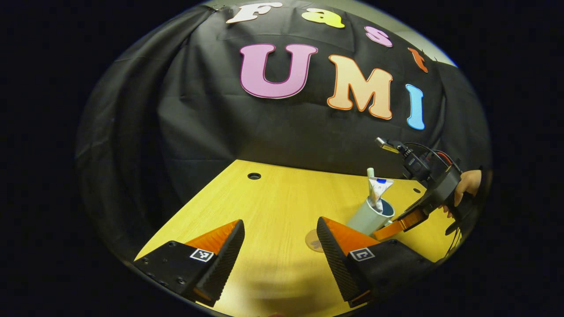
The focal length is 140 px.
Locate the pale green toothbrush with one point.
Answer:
(371, 172)

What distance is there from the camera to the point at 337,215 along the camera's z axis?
38.4 cm

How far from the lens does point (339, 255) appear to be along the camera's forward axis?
0.073 m

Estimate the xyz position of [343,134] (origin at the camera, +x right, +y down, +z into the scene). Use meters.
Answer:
(0.277, -0.134, 0.587)

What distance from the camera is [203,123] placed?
56.6 centimetres

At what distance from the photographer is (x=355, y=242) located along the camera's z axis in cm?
8.4

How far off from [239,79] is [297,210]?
61.1 cm

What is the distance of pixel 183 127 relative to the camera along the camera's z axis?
1.755ft

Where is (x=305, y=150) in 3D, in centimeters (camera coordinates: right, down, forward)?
(10.3, -5.5, 63.0)

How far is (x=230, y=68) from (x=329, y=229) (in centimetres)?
69.3

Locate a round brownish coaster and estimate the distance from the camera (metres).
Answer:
[312,241], 0.282 metres

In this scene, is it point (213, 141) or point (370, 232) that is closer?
point (370, 232)

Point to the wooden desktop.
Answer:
(273,198)

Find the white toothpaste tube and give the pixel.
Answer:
(379, 188)

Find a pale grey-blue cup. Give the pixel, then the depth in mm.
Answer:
[368, 216], 251 mm

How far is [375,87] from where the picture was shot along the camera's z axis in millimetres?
468

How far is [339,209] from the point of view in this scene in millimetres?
411

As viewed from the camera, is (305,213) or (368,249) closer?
(368,249)

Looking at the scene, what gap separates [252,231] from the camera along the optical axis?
301 millimetres

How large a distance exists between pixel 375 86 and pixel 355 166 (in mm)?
468

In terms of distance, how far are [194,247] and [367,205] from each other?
0.326 m

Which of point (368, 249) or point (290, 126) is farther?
point (290, 126)
